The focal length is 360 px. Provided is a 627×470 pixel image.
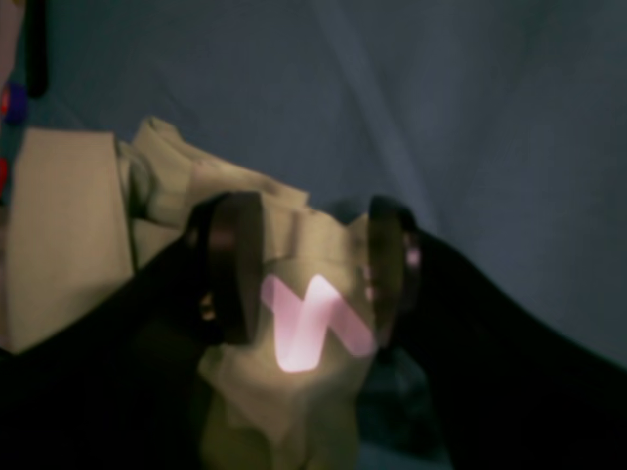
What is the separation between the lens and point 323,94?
0.15 metres

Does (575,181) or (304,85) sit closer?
(575,181)

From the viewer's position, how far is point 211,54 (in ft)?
0.66

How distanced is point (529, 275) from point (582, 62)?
62 mm

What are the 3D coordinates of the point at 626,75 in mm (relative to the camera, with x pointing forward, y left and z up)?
(94, -83, 42)

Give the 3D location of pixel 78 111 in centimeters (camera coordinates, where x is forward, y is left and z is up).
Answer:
(30.9, 20.4, 10.8)

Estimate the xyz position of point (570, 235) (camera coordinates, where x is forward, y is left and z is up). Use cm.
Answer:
(9.9, -7.1, 0.0)

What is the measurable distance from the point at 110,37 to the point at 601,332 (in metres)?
0.35

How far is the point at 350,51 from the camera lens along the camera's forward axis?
14.6 cm

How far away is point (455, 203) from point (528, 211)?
0.02 metres

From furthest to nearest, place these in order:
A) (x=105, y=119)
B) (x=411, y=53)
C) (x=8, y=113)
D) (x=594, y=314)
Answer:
(x=8, y=113), (x=105, y=119), (x=411, y=53), (x=594, y=314)

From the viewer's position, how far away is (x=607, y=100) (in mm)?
96

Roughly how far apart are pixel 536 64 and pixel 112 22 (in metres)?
0.31

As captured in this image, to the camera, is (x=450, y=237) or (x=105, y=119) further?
(x=105, y=119)

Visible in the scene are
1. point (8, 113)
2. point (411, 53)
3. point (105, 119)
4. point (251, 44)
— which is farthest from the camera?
point (8, 113)

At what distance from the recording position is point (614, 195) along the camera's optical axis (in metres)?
0.09

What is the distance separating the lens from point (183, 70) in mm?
217

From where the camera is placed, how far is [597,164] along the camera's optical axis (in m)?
0.10

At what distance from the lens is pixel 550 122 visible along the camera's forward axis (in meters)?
0.10

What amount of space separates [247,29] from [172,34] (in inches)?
2.83

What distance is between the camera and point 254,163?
17.6 centimetres

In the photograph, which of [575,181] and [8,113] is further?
[8,113]
